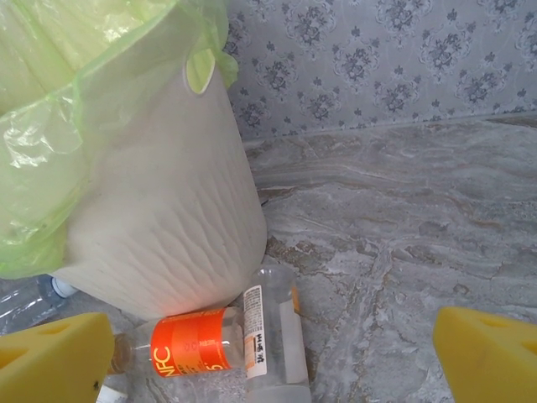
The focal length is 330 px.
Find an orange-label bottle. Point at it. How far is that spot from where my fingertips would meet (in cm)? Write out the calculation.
Where the fingertips would meet: at (273, 326), depth ≈ 9.3 cm
Orange-label bottle: at (187, 348), depth ≈ 30.8 cm
Ahead = object depth - fingertip depth = 30.8 - 9.3 = 21.5 cm
Right of the fingertips ≈ -7.9 cm
Down from the fingertips ≈ 10.3 cm
Total distance = √(ahead² + right² + down²) = √(21.5² + (-7.9)² + 10.3²) = 25.1 cm
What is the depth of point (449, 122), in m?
0.489
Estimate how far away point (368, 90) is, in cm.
49.3
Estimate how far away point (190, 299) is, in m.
0.333
